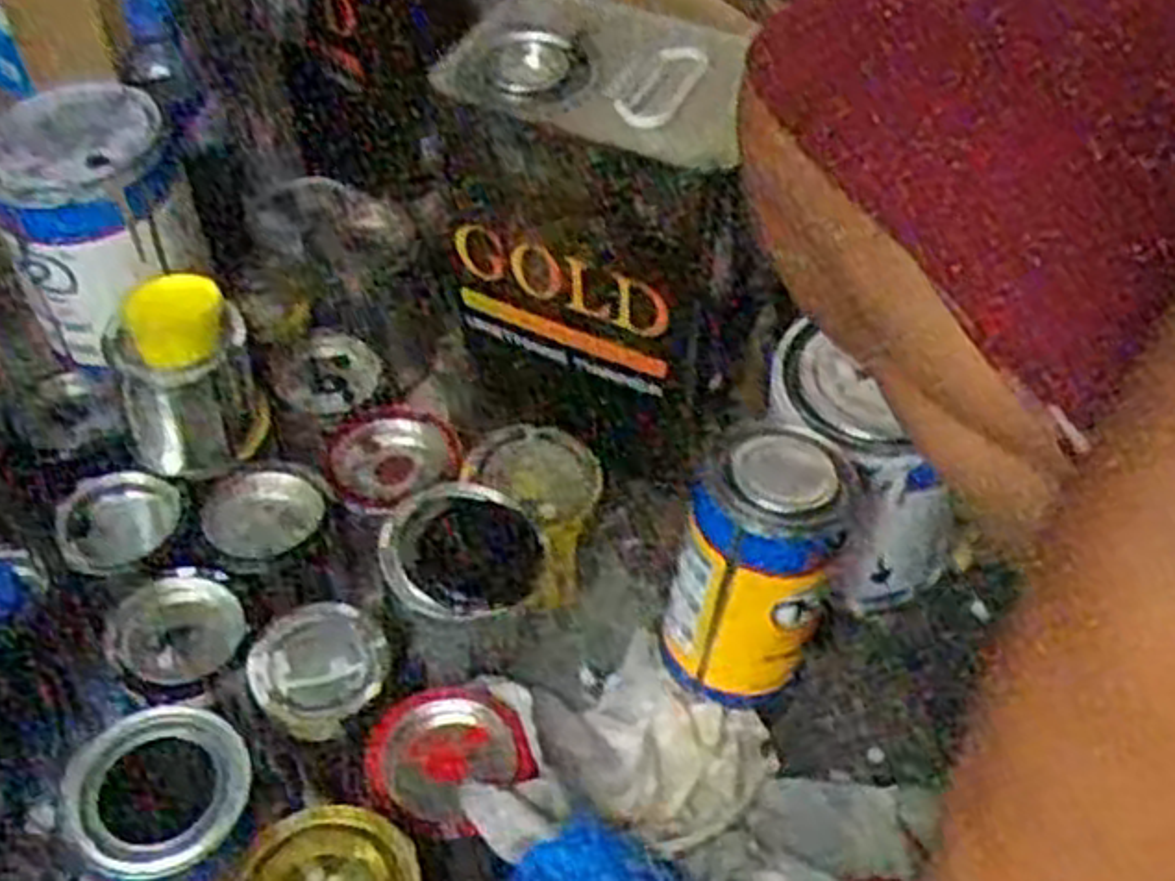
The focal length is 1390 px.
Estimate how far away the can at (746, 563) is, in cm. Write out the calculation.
Edge pixels: (798, 429), (712, 699)
Real size ≈ 13.7 cm
Size in the image = √((798 - 712)² + (699 - 429)²) = 283 px
Distance from the camera = focal length · real size / size in the image = 1390 · 13.7 / 283 = 67.3 cm
